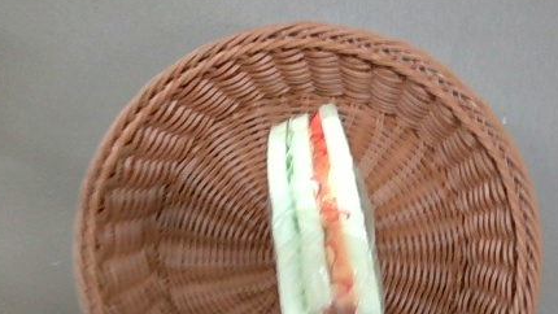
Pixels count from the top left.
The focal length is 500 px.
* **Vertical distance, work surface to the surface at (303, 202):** 9 cm
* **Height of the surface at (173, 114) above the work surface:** 4 cm
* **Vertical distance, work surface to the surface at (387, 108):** 2 cm
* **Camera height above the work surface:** 36 cm
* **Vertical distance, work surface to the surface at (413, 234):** 2 cm
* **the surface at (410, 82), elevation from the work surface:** 5 cm
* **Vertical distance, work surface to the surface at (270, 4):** 0 cm
